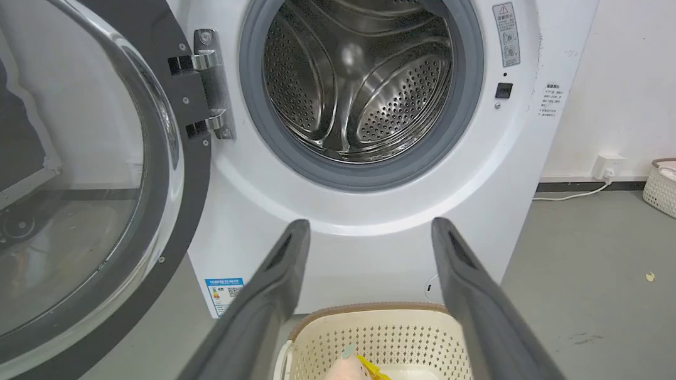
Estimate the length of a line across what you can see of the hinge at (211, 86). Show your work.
Actual size ≈ 13.7 cm
Opposite edges: (200, 29), (222, 138)
Size in pixels = √((222 - 200)² + (138 - 29)²) = 111 px
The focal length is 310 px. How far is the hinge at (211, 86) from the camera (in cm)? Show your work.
Depth = focal length × actual size / size in pixels = 310 × 13.7 / 111 = 38.3 cm
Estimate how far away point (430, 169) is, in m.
0.507
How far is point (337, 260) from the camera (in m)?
0.562
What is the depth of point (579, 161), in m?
1.135
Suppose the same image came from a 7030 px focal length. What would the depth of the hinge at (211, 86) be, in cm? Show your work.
Depth = focal length × actual size / size in pixels = 7030 × 13.7 / 111 = 867.7 cm
